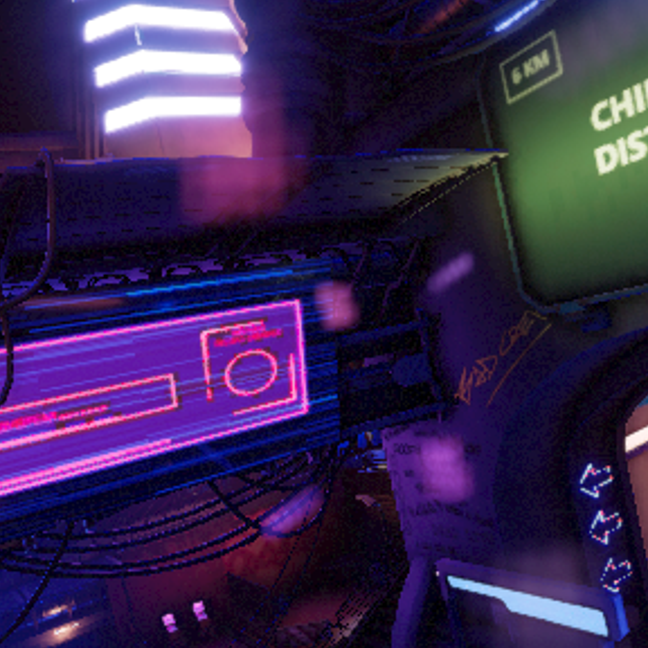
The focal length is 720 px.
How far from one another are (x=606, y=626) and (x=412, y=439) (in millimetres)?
8683

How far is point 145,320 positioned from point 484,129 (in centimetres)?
802

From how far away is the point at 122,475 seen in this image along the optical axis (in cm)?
1415

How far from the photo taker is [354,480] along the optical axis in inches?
1612

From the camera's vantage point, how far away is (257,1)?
20.2 m

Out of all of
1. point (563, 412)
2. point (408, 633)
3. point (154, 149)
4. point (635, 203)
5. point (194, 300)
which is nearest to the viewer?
point (635, 203)

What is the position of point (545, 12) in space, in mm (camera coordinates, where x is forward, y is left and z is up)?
(13649, -4207, 5786)

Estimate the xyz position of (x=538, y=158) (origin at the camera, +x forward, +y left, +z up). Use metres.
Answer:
(14.39, -4.35, 3.27)

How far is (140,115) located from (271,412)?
30.8 meters

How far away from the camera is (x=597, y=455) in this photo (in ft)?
65.9

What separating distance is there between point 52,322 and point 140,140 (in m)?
30.5

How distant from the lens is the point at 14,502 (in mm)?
13179

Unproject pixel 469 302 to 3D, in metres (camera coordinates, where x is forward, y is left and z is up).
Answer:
(17.73, -3.66, 0.48)

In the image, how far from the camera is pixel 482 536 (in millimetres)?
18653

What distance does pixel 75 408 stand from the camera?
44.3 feet

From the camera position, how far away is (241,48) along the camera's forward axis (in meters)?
44.9

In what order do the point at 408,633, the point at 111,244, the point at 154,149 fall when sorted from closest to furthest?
the point at 111,244 < the point at 408,633 < the point at 154,149

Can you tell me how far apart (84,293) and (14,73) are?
62.8 meters

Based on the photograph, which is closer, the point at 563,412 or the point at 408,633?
the point at 563,412

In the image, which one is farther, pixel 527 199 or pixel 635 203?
pixel 527 199

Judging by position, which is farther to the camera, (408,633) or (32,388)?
(408,633)

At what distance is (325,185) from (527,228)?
15.2 ft

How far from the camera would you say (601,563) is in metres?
19.6
